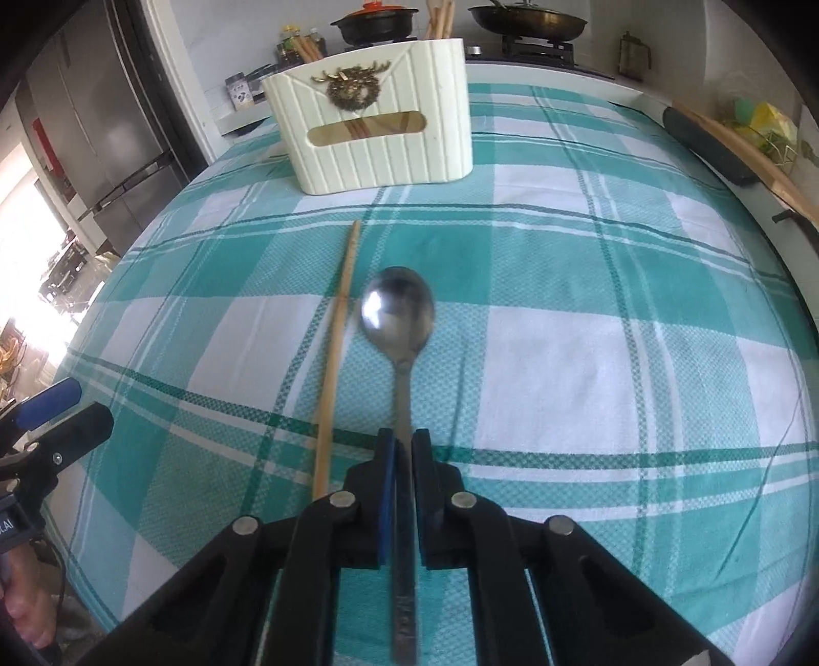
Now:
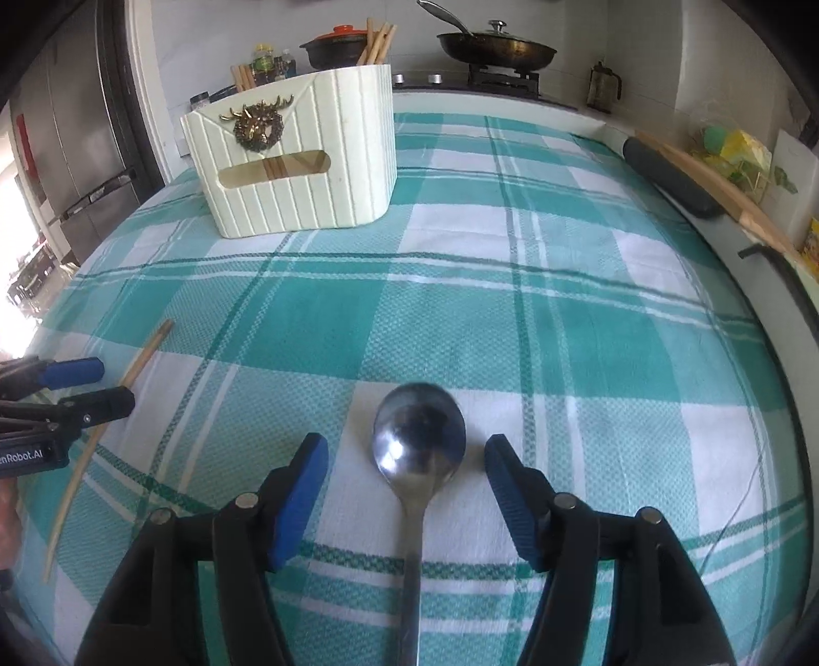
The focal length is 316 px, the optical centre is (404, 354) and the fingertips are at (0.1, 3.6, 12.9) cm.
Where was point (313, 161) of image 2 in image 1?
[396, 124]
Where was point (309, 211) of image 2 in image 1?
[403, 167]
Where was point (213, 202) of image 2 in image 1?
[300, 160]
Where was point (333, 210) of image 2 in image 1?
[427, 167]
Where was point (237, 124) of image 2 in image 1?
[331, 85]
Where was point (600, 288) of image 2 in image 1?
[663, 239]
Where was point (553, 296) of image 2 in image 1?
[629, 244]
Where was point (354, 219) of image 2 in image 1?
[446, 175]
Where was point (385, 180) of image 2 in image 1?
[469, 141]
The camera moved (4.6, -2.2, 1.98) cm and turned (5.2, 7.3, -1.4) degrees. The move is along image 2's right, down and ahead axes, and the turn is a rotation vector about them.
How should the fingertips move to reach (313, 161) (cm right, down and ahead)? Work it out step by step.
Match in image 1: (396, 124)
Lens distortion: too large to triangulate
Depth by eye ≈ 18.3 cm
Right of the camera ≈ -6.4 cm
Down from the camera ≈ -13.4 cm
From the fingertips = (right, down, depth) − fingertips = (-6.4, -13.4, 18.3) − (0.1, 3.6, 12.9) = (-6.5, -17.0, 5.4) cm
Would the fingertips close on that exact spot? no
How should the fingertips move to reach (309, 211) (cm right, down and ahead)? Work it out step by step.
Match in image 1: (403, 167)
Lens distortion: too large to triangulate
Depth by eye ≈ 21.7 cm
Right of the camera ≈ -7.3 cm
Down from the camera ≈ -11.0 cm
From the fingertips = (right, down, depth) − fingertips = (-7.3, -11.0, 21.7) − (0.1, 3.6, 12.9) = (-7.4, -14.6, 8.8) cm
Would the fingertips close on that exact spot? no
